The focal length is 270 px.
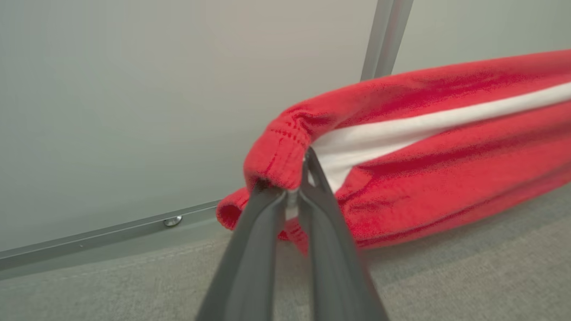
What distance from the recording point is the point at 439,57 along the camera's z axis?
46.7 centimetres

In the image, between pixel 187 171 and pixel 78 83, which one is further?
pixel 187 171

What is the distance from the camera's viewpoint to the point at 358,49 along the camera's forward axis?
0.394 m

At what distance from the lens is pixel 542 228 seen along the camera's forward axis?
16.2cm

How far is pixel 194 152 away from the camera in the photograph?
408 mm

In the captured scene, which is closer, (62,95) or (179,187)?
(62,95)

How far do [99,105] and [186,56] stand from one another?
4.68 inches

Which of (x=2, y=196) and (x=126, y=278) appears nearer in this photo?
(x=126, y=278)

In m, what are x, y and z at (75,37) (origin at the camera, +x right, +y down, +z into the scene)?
(-0.212, -0.124, 0.250)

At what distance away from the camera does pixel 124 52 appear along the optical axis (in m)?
0.277

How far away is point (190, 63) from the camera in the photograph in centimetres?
31.4

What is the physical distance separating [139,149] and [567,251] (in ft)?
1.413

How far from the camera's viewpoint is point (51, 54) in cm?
25.2

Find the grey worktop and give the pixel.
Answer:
[479, 288]

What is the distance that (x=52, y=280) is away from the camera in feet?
0.519

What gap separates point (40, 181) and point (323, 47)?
0.425 m

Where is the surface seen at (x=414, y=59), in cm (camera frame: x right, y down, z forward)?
(22.5, -17.7, 44.9)

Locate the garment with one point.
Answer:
(452,169)
